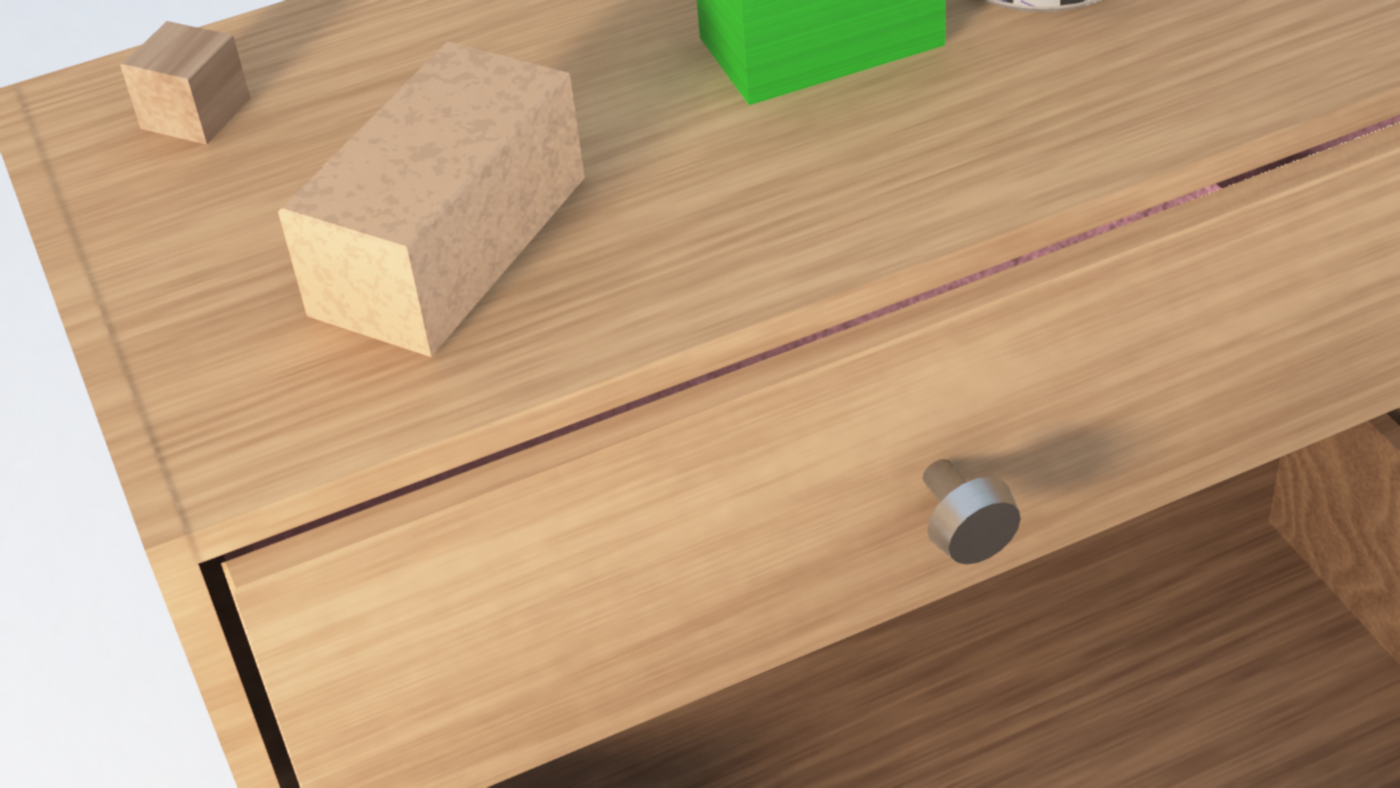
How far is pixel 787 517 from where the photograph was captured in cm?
61.0

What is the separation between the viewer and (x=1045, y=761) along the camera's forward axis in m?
0.781

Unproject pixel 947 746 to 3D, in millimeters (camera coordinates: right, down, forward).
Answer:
(93, 133, 789)

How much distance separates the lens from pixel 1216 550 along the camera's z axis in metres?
0.847

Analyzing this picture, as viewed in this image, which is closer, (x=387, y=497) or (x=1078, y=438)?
(x=1078, y=438)

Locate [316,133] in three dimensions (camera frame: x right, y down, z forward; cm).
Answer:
(-11.8, -8.0, 64.7)

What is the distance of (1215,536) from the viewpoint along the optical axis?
33.31 inches

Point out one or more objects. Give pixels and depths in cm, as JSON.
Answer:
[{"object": "cube", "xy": [186, 82], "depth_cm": 63.0}]

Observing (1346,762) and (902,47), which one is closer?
(902,47)

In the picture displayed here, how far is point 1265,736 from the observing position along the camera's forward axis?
0.782 m

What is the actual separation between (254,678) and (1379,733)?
0.411 meters

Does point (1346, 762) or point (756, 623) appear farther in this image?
point (1346, 762)

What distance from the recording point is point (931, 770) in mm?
782

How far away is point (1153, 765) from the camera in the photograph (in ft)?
2.546

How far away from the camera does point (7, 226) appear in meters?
1.295

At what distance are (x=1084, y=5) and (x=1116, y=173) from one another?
0.082 m

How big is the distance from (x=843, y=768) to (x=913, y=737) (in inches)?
1.18

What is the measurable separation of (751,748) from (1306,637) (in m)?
0.220
